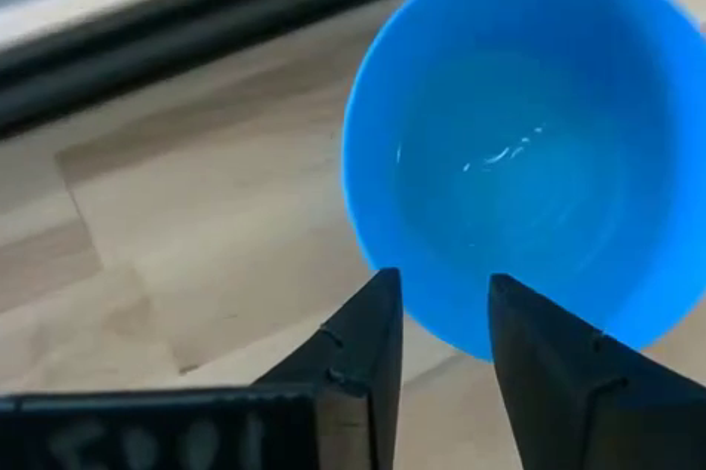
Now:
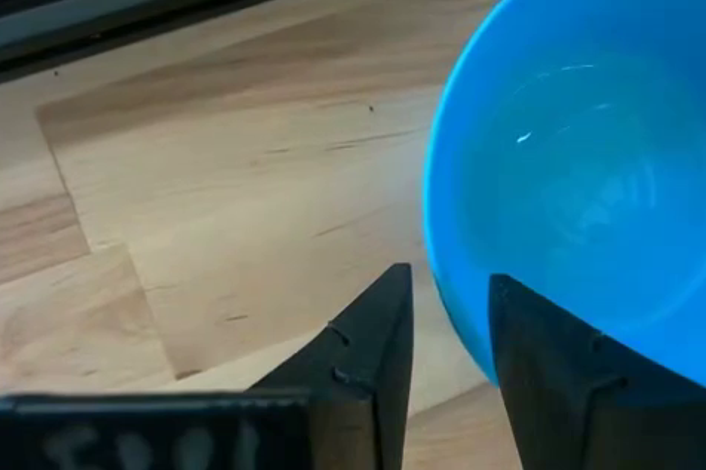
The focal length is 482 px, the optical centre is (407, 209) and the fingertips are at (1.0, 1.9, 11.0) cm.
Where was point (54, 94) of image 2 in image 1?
[70, 140]
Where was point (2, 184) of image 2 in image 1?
[28, 216]
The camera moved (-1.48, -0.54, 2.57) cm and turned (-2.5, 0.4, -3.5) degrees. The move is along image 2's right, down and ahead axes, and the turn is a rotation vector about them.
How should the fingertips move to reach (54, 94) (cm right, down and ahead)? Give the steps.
Same point in image 1: (70, 140)
Lens distortion: small, but there's too little parallax to triangulate reliably
Depth by eye ≈ 13.5 cm
Right of the camera = (x − centre x) × depth ÷ focal length = (54 − 407) × 13.5 ÷ 482 = -9.9 cm
Down from the camera = (y − centre y) × depth ÷ focal length = (94 − 209) × 13.5 ÷ 482 = -3.2 cm
Offset = (right, down, depth) − fingertips = (-9.9, -3.2, 13.5) − (1.0, 1.9, 11.0) = (-10.9, -5.1, 2.5) cm
Would closing now pinch that exact spot? no
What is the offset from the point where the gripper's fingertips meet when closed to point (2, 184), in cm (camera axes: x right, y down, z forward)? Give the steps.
Same point in image 1: (28, 216)
Lens distortion: small
Corrected for the turn = (28, 216) rotated by (2.5, -0.4, 3.5) degrees = (23, 172)
Shift in x = 23 − 2 = 21 px
Pixels from centre = 23 − 407 = -384 px
Depth = (focal length × move right − pixels from centre × move ahead) ÷ shift = (482 × (-1.48) − (-384) × 2.57) ÷ 21 = (-713.36 − (-986.88)) ÷ 21 = 273.52 ÷ 21 = 13.0 cm
Right of the camera ≈ -11.1 cm
Down from the camera ≈ -0.7 cm
Offset = (right, down, depth) − fingertips = (-11.1, -0.7, 13.0) − (1.0, 1.9, 11.0) = (-12.1, -2.6, 2.0) cm
Would closing now pinch that exact spot? no
